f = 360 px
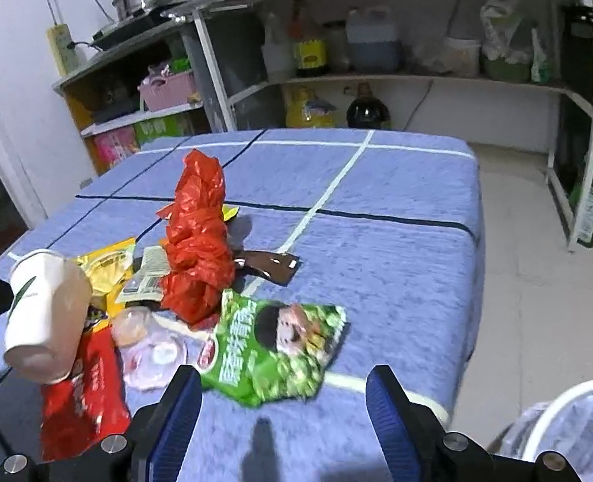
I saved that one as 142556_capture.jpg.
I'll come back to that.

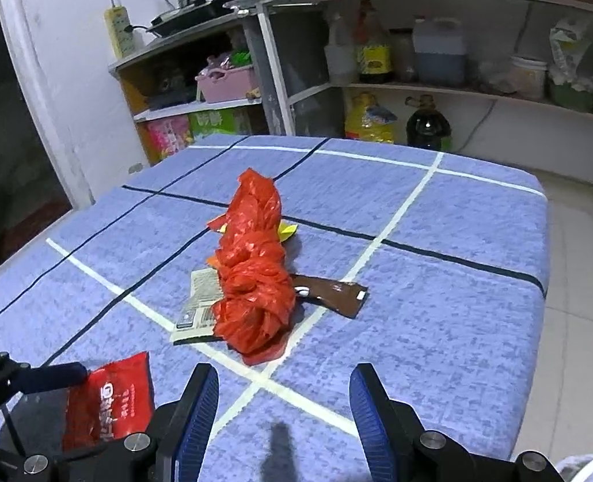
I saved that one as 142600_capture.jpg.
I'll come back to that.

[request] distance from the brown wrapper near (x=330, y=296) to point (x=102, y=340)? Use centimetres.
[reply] 18.3 centimetres
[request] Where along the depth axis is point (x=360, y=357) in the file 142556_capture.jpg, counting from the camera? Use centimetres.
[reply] 18.6 centimetres
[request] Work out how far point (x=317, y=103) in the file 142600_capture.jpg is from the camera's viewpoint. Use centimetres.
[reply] 114.7 centimetres
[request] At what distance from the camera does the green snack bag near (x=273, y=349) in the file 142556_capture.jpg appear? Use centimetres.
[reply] 18.1 centimetres
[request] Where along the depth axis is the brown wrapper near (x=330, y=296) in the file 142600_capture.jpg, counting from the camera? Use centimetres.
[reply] 23.6 centimetres
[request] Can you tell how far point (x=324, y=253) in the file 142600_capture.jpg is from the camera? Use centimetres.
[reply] 28.9 centimetres
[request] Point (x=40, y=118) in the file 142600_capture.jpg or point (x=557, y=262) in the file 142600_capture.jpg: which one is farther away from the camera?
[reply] point (x=40, y=118) in the file 142600_capture.jpg
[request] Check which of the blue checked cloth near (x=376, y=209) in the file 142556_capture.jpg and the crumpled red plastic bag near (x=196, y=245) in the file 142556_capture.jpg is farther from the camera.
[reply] the blue checked cloth
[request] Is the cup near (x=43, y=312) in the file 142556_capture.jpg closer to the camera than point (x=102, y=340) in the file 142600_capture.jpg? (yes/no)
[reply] yes
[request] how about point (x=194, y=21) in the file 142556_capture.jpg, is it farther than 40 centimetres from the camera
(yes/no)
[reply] yes
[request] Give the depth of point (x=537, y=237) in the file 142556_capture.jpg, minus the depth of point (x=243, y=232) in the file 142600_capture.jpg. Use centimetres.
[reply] 61.4 centimetres
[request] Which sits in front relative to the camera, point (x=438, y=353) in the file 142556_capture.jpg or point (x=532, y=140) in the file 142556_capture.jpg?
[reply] point (x=438, y=353) in the file 142556_capture.jpg
